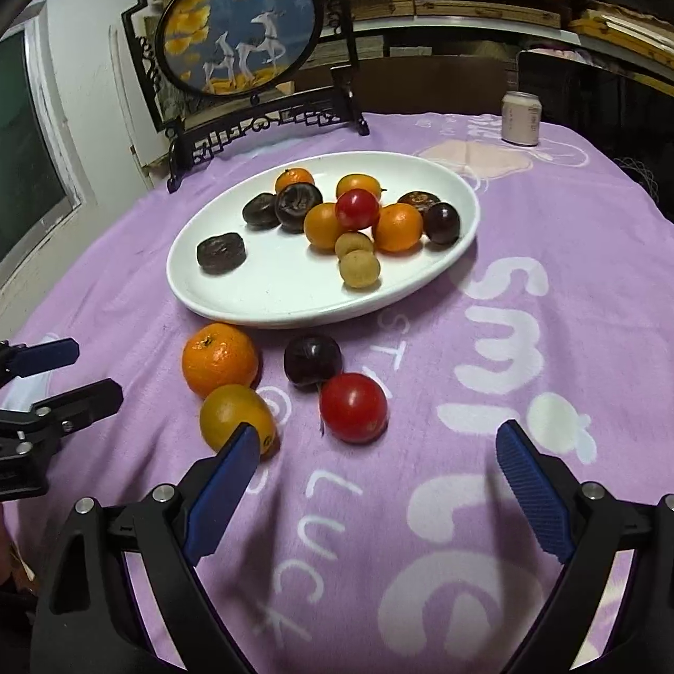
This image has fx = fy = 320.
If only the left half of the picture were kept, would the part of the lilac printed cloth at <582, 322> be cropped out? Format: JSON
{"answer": "yes"}
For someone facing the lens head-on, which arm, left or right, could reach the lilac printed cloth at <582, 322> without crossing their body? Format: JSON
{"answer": "left"}
